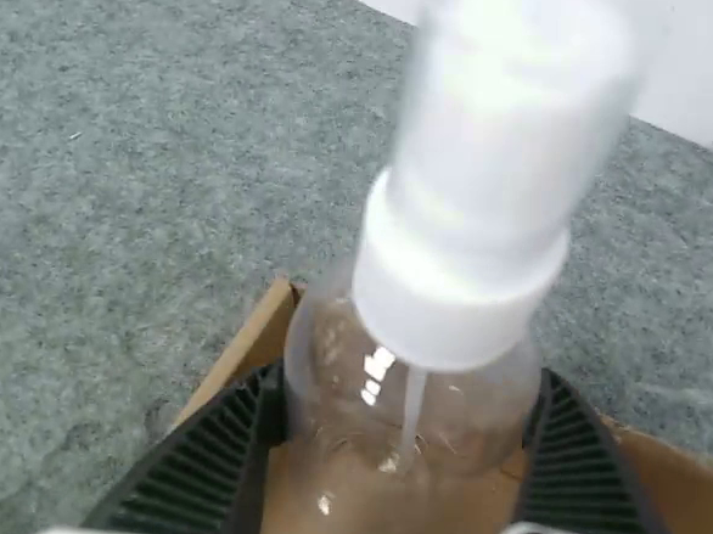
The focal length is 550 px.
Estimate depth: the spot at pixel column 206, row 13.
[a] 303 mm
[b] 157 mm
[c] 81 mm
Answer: a
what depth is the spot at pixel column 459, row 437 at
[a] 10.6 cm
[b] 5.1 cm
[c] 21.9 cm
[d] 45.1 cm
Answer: a
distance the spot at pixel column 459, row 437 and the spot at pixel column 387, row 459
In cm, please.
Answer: 1.5 cm
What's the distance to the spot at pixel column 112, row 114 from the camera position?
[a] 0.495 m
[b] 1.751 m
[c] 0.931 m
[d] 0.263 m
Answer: d
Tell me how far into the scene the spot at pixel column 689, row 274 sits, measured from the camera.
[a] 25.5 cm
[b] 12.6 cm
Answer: a
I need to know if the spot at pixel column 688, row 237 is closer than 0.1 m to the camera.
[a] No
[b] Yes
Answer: a
